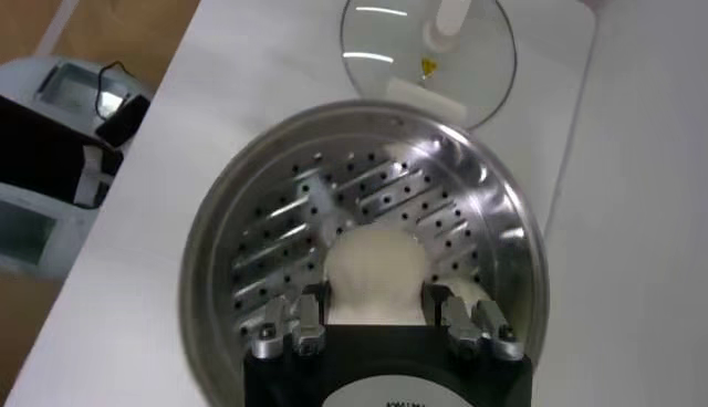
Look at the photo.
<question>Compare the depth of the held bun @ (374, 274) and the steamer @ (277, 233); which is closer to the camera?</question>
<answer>the held bun</answer>
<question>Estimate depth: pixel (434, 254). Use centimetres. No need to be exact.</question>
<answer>about 37 centimeters</answer>
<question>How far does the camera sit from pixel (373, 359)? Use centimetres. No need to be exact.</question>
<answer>about 15 centimeters</answer>
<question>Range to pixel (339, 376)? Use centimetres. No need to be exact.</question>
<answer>about 14 centimeters</answer>
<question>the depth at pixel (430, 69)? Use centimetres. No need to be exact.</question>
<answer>about 56 centimeters</answer>
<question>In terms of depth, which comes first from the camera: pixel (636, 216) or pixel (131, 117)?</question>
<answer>pixel (636, 216)</answer>
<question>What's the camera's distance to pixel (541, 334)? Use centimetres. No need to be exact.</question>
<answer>about 30 centimeters</answer>
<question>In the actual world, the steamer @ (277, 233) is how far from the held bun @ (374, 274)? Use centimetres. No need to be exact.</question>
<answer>about 15 centimeters</answer>
